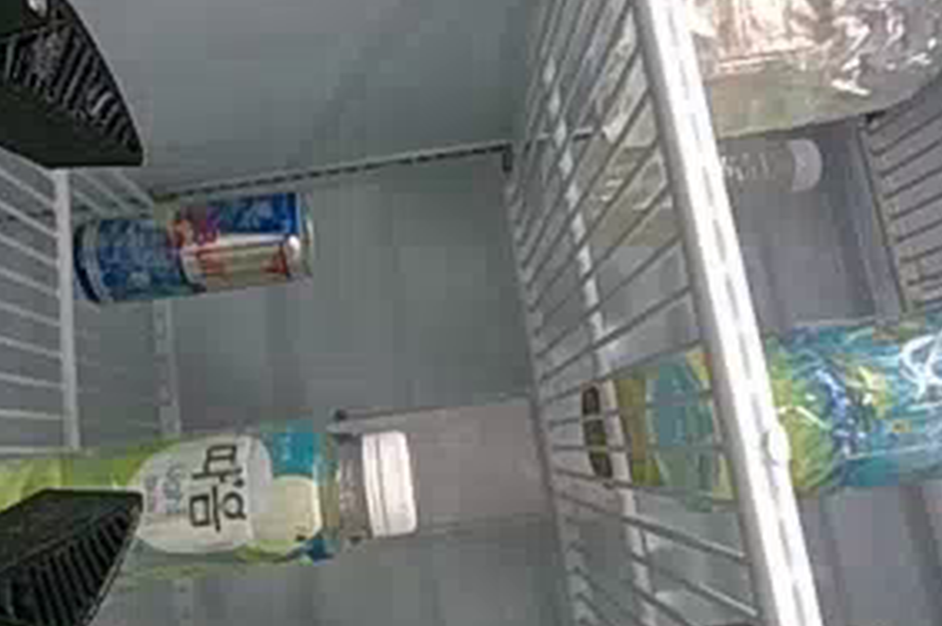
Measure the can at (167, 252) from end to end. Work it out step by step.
Actual size ≈ 13.5 cm
Opposite edges: (74, 265), (312, 234)
Size in the image = √((312 - 74)² + (265 - 234)²) = 240 px
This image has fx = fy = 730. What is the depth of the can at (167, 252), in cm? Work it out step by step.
Depth = focal length × actual size / size in the image = 730 × 13.5 / 240 = 41.1 cm
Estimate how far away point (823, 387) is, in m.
0.249
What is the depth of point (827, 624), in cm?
52.5
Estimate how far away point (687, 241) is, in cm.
21.3
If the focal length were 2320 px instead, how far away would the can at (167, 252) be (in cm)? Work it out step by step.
Depth = focal length × actual size / size in the image = 2320 × 13.5 / 240 = 130.5 cm
